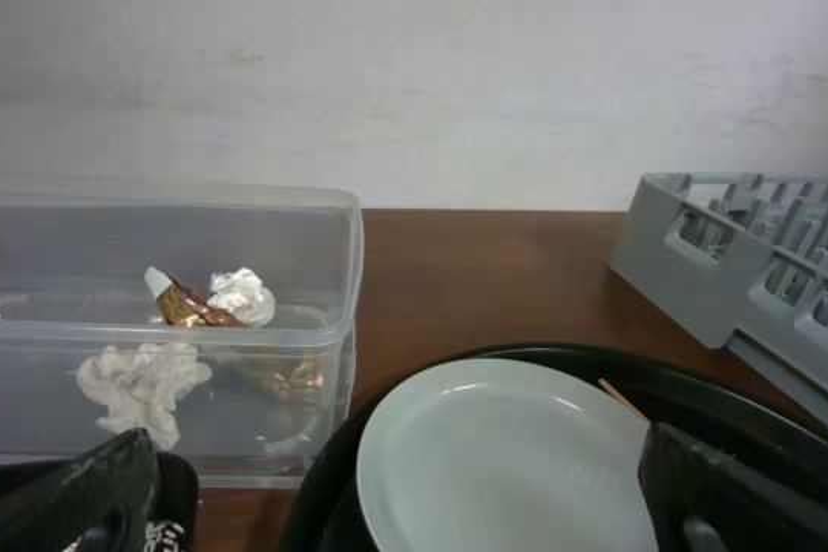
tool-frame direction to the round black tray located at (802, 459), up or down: down
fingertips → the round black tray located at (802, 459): 35.3 cm
